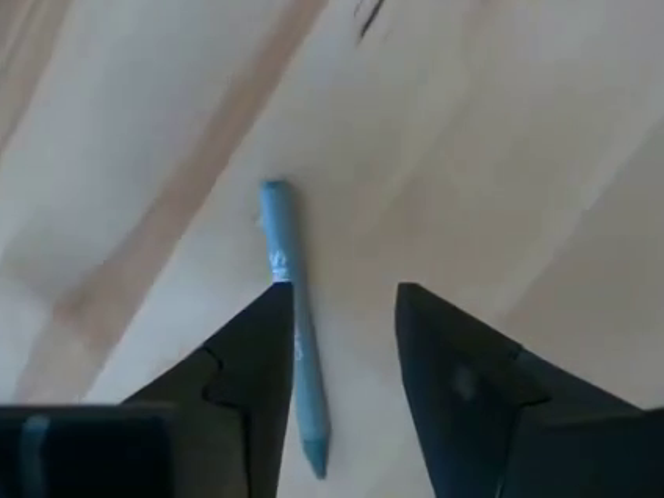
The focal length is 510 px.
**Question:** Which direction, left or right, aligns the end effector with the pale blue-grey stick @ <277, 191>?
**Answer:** Left

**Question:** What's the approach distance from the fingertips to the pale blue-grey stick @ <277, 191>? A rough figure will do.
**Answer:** 4 cm

